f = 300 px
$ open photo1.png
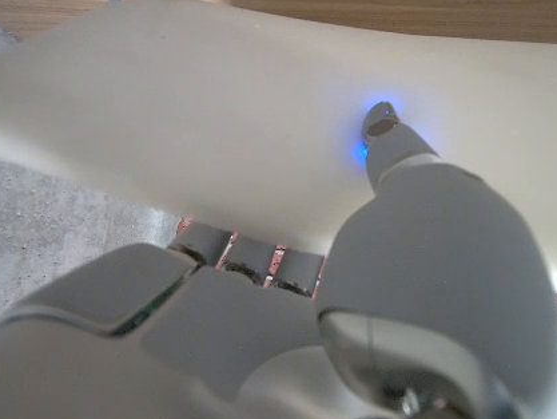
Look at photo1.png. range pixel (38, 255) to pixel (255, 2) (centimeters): 55
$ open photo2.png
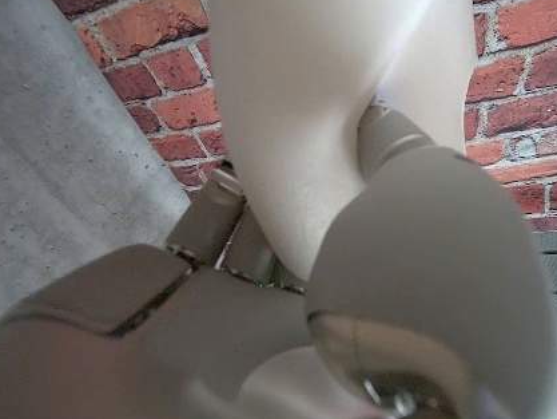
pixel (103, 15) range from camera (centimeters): 52
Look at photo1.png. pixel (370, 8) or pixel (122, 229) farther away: pixel (122, 229)
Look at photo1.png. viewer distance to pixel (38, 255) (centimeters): 59
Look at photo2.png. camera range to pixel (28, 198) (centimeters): 55
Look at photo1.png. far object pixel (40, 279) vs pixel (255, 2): pixel (40, 279)
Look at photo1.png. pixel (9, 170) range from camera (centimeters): 54
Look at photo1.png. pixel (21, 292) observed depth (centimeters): 56
